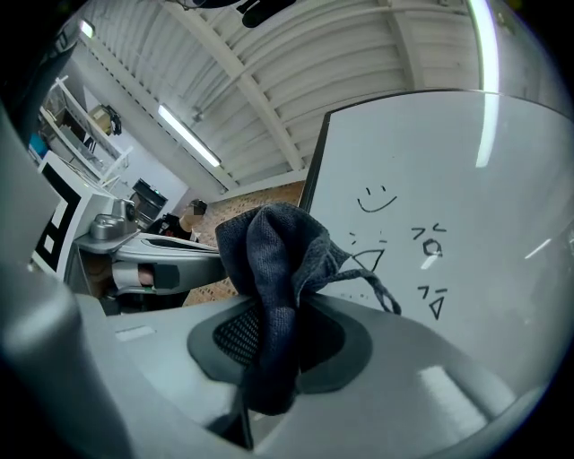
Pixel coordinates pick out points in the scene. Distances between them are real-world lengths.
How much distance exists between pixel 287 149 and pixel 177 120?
1.354 m

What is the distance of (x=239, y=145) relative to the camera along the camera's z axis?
170.7 centimetres

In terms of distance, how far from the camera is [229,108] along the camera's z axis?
123.8 cm

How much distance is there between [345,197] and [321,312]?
0.401ft

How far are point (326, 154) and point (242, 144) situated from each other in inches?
75.13

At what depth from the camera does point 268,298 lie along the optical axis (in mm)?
80

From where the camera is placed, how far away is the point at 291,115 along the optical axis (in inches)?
46.84

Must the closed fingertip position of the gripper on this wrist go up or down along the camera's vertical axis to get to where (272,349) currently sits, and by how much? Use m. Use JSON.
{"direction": "down", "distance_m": 0.030}

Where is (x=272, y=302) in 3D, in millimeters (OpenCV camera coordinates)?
(-8, 47, 79)

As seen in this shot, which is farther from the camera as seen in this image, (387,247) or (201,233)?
(201,233)

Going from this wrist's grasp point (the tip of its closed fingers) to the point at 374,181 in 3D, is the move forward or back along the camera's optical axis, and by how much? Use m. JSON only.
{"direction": "forward", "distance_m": 0.026}

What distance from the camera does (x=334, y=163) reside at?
0.186 metres

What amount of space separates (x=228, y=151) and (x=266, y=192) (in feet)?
3.145

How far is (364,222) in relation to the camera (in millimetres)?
118

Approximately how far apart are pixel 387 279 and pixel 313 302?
62 millimetres

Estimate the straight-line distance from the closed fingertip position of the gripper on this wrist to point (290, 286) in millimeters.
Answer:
29

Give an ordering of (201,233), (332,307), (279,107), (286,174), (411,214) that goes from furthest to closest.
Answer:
(201,233), (286,174), (279,107), (411,214), (332,307)

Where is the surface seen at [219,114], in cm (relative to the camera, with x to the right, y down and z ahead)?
(-81.8, -142.2, 131.5)

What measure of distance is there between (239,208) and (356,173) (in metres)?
1.851

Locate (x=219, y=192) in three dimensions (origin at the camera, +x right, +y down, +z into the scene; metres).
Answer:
(-1.301, -0.701, 2.518)

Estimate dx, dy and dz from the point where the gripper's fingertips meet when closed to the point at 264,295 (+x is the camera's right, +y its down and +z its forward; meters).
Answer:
(-0.006, -0.009, -0.025)

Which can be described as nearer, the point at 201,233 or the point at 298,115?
the point at 298,115

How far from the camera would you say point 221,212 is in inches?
82.05

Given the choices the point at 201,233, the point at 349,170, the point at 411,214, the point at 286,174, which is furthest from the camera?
the point at 201,233

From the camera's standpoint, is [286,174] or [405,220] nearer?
[405,220]

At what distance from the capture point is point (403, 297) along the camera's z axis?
0.076 meters

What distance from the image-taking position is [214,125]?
146.2 centimetres
